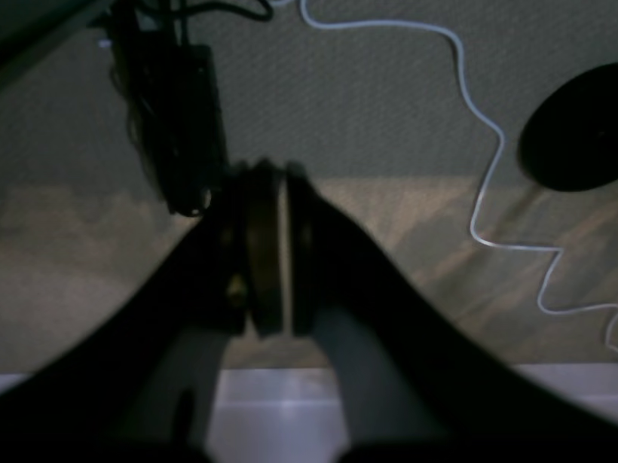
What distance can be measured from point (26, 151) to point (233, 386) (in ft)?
2.605

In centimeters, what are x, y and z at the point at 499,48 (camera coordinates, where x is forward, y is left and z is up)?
(61.5, -27.5, 26.7)

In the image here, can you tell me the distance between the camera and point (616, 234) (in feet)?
2.923

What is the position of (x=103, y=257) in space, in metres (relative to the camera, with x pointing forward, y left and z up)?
(0.815, 0.421, -0.054)

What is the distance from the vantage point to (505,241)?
0.873m

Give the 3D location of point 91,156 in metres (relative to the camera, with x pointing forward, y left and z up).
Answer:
(0.670, 0.369, 0.127)

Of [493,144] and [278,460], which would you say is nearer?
[493,144]

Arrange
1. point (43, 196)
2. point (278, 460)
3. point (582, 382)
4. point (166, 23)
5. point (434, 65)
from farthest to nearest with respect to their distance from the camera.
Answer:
point (582, 382)
point (278, 460)
point (43, 196)
point (434, 65)
point (166, 23)

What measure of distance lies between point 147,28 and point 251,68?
150mm

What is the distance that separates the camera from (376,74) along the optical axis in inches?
24.37

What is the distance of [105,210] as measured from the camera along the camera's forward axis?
0.743m

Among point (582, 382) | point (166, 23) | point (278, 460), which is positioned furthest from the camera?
point (582, 382)

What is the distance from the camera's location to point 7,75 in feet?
0.624

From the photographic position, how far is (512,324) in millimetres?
1067

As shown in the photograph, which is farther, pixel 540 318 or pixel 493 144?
pixel 540 318

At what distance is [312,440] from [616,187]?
889 millimetres

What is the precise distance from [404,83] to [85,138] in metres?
0.516

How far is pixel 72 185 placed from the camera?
70.3 cm

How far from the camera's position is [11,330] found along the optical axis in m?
0.929

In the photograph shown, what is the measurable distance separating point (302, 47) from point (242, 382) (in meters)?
0.911

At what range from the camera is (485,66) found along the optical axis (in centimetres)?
62.9

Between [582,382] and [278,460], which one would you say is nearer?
[278,460]

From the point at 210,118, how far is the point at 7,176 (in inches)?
15.27
